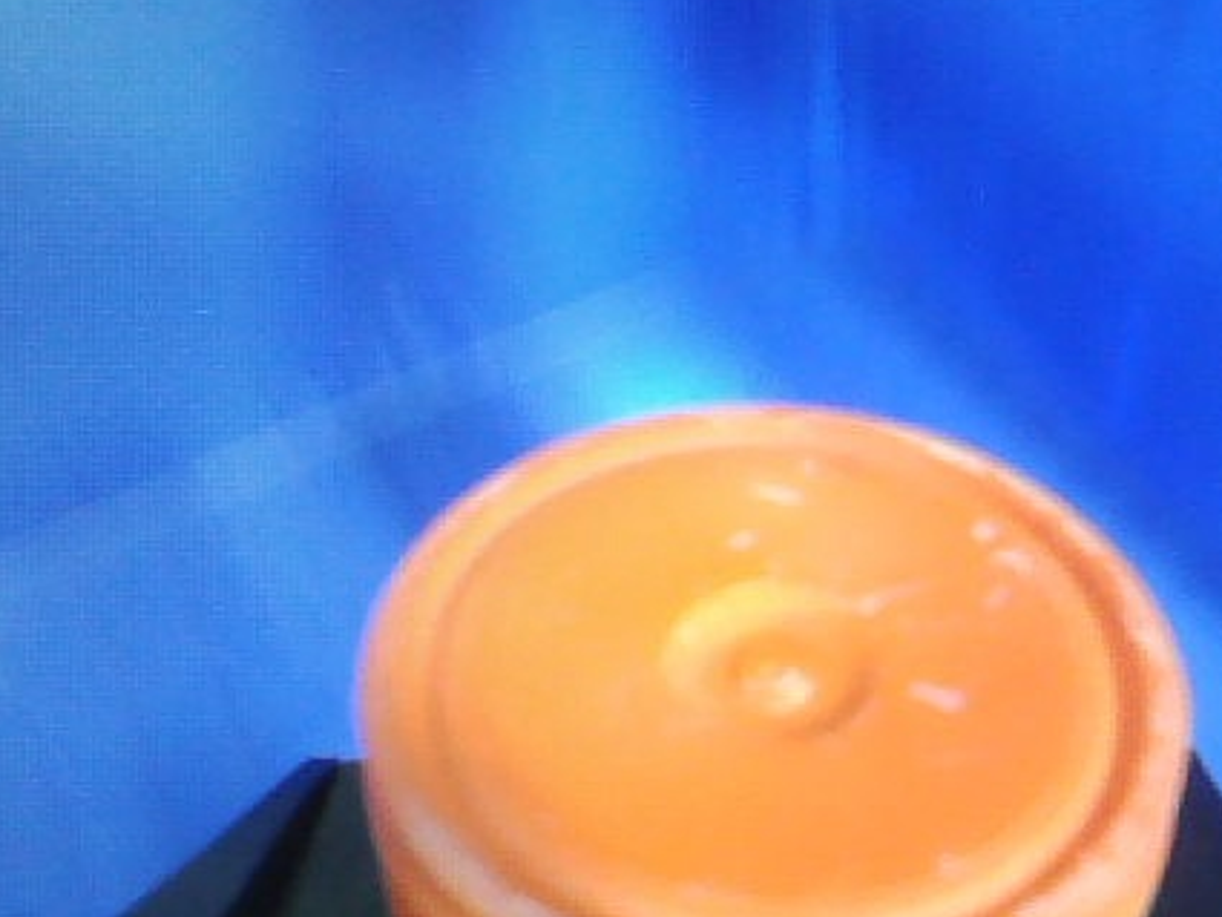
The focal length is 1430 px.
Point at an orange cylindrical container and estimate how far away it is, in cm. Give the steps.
Pixel: (774, 720)
Edge pixels: (369, 800), (1177, 800)
Apparent size = 1177 − 369 = 808 px
True size ≈ 4.4 cm
Distance = focal length × true size ÷ apparent size = 1430 × 4.4 ÷ 808 = 7.8 cm
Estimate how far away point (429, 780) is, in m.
0.077
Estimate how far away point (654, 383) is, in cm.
40.8
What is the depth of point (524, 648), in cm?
8.4
